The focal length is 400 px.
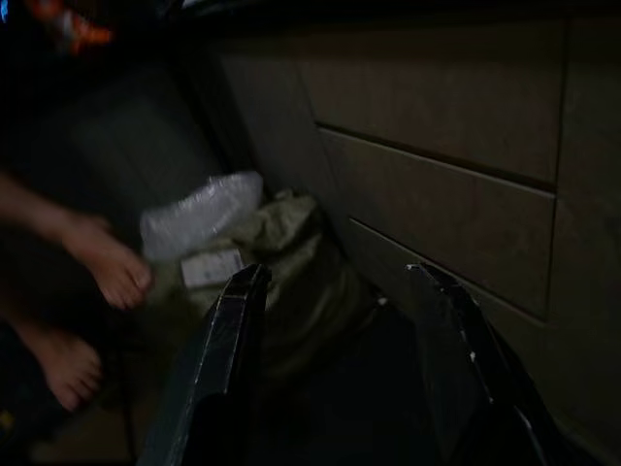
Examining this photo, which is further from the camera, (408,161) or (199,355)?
(408,161)

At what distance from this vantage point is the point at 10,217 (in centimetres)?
60.2

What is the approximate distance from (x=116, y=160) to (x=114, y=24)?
1.061ft

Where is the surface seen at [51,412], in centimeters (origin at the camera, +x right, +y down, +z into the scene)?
(-45.7, 32.0, 68.6)

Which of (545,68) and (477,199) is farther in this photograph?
(477,199)

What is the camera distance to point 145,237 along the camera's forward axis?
972mm

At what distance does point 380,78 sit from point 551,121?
0.763 ft

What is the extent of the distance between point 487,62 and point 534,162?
0.382 feet

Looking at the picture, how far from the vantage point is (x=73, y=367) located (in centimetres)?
70.8

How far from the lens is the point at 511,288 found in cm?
57.3

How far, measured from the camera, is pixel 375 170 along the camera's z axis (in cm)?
68.4

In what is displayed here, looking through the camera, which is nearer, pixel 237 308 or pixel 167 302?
pixel 237 308

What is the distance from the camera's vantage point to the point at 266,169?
1.131 meters

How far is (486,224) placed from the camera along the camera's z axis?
53.6 cm

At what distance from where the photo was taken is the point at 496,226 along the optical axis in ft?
1.721

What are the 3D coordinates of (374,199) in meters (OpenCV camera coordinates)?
(0.116, -0.057, 0.748)

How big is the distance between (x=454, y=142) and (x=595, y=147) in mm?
163

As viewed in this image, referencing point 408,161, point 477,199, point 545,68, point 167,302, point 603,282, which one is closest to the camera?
point 545,68

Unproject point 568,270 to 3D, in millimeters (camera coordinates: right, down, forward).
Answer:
(306, 49, 469)

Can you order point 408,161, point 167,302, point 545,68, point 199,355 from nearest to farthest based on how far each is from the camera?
1. point 199,355
2. point 545,68
3. point 408,161
4. point 167,302

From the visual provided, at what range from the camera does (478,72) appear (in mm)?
409

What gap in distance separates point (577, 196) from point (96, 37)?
118.1 centimetres

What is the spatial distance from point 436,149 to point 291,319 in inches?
20.09
